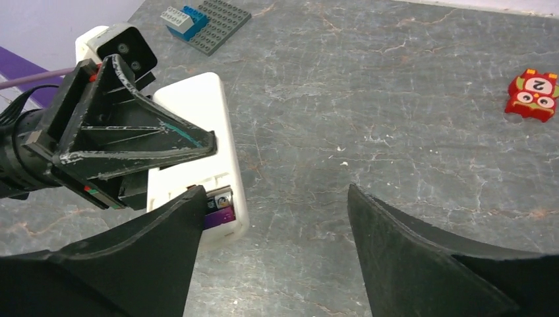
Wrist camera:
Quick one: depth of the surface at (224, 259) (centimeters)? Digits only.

38.1

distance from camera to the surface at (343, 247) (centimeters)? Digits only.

35.8

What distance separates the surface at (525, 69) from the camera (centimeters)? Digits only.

41.8

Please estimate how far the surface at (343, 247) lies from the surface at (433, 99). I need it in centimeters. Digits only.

26.1

